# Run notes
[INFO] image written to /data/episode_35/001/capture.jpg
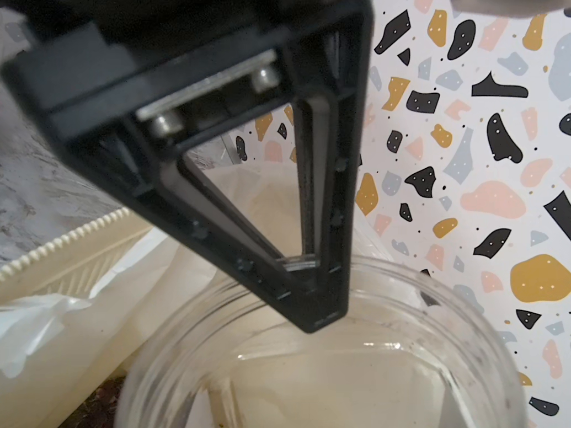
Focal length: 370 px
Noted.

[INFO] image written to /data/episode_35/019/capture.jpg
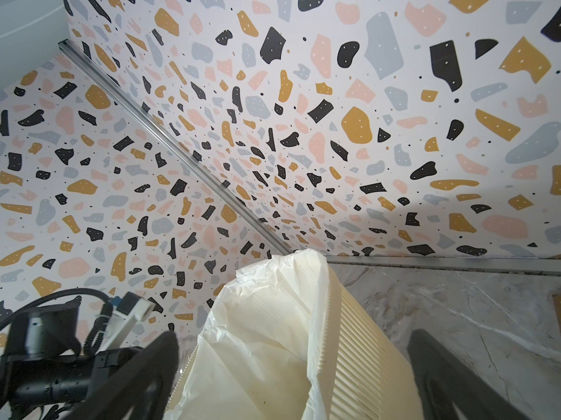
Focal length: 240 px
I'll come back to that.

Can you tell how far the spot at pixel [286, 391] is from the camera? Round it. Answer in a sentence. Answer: Looking through the camera, the spot at pixel [286, 391] is about 39 centimetres away.
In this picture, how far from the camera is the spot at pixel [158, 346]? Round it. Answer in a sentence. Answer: The range from the camera to the spot at pixel [158, 346] is 9 centimetres.
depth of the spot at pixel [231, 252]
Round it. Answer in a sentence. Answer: The picture puts the spot at pixel [231, 252] at a depth of 88 centimetres.
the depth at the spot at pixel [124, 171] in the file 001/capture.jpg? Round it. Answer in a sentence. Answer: Measured from the camera, the spot at pixel [124, 171] in the file 001/capture.jpg is 7 centimetres away.
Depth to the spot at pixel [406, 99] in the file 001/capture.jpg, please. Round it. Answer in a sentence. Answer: Along the camera's viewing axis, the spot at pixel [406, 99] in the file 001/capture.jpg is 50 centimetres out.
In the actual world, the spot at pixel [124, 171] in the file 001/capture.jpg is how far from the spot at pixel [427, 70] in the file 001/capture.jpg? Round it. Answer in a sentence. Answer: The 3D distance between the spot at pixel [124, 171] in the file 001/capture.jpg and the spot at pixel [427, 70] in the file 001/capture.jpg comes to 49 centimetres.
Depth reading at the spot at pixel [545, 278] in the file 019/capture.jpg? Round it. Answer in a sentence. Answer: The estimated depth of the spot at pixel [545, 278] in the file 019/capture.jpg from the camera is 34 centimetres.
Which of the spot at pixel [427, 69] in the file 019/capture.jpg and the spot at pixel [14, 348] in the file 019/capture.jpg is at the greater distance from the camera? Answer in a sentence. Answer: Of the spot at pixel [427, 69] in the file 019/capture.jpg and the spot at pixel [14, 348] in the file 019/capture.jpg, the more distant from the viewpoint is the spot at pixel [14, 348] in the file 019/capture.jpg.
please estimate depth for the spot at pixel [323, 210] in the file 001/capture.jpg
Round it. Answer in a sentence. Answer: Judging by eye, the spot at pixel [323, 210] in the file 001/capture.jpg is 9 centimetres from the camera.
